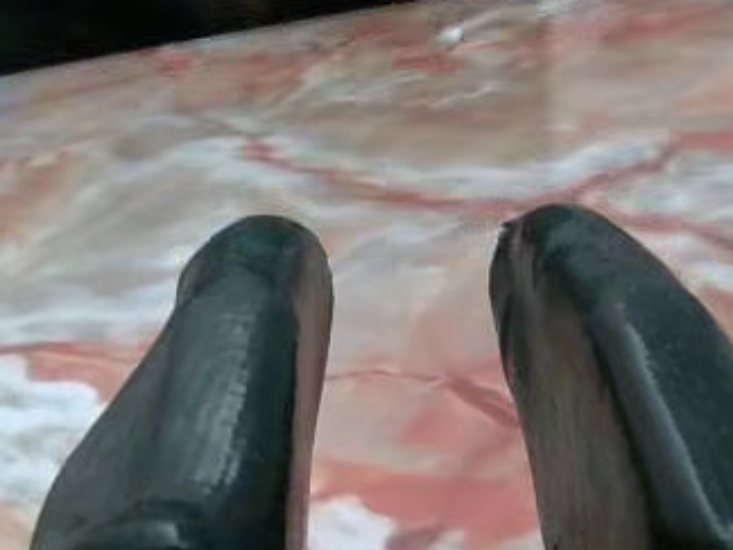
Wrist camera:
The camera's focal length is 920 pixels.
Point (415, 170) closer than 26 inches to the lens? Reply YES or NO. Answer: YES
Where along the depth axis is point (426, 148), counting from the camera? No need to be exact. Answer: 51 centimetres
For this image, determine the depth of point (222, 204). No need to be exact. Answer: 47 centimetres
